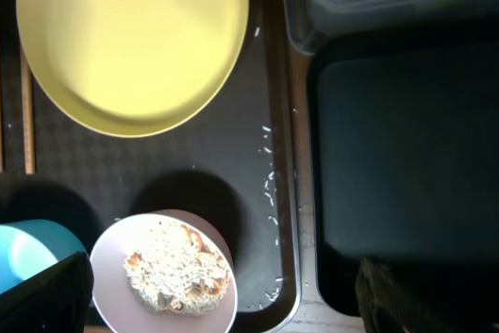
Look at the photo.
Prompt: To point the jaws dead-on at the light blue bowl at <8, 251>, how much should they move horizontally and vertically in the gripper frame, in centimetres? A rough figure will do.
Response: 21cm to the left, then 13cm down

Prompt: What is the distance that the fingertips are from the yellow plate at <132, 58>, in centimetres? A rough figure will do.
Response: 21cm

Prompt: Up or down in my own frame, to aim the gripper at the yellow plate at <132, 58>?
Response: up

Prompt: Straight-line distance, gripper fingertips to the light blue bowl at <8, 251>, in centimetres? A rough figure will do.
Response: 30cm

